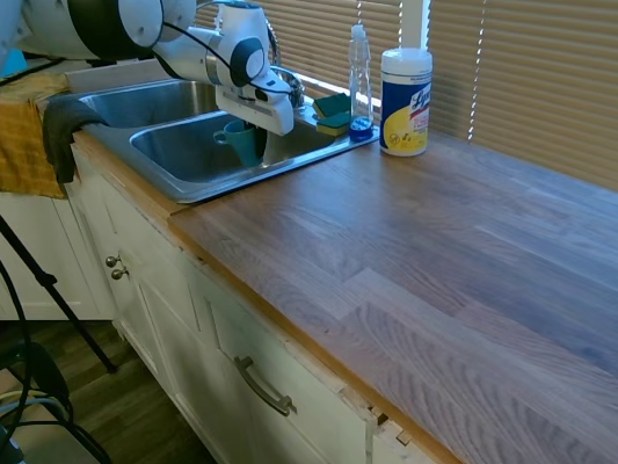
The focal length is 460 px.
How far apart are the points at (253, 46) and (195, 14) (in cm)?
20.3
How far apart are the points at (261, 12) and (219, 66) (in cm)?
15.0
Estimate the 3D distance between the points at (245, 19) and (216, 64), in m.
0.11
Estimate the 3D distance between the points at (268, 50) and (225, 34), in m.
0.11
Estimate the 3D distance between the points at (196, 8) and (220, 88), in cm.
39.4
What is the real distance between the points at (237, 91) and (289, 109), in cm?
11.3
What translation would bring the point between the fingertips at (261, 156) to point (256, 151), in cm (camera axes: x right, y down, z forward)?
-0.7, -0.8, -1.8
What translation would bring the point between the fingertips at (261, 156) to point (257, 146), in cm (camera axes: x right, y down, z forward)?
-0.1, -1.7, -3.1
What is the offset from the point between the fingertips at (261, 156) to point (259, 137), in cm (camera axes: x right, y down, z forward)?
0.7, -3.5, -5.3
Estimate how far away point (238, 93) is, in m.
0.95
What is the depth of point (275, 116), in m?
0.97
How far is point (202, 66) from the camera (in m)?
0.82
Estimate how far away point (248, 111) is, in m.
1.01
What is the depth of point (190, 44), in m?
0.82
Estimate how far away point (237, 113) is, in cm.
103.6
